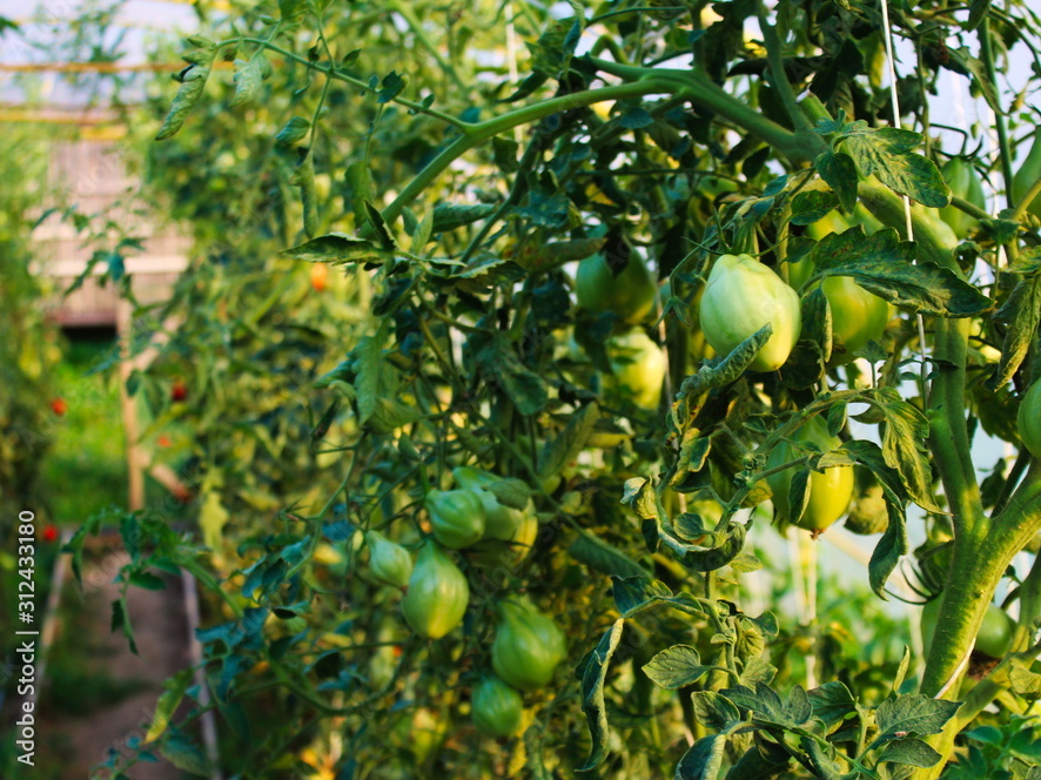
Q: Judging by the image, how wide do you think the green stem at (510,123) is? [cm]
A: 1 cm
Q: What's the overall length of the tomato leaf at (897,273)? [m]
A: 0.10 m
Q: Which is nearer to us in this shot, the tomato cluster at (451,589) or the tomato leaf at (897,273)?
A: the tomato leaf
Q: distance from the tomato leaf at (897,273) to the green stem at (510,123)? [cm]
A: 30 cm
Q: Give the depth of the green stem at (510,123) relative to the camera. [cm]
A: 102 cm
